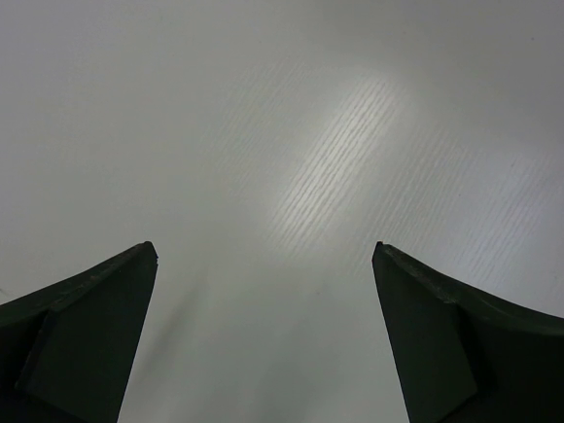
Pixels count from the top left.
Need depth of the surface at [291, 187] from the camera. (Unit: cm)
31.8cm

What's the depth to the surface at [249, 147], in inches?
12.7in

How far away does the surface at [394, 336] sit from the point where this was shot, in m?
0.126m

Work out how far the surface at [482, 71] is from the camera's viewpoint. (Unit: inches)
13.0in

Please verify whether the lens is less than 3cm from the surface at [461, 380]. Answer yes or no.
no

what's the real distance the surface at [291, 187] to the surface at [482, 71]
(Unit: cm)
19.8cm

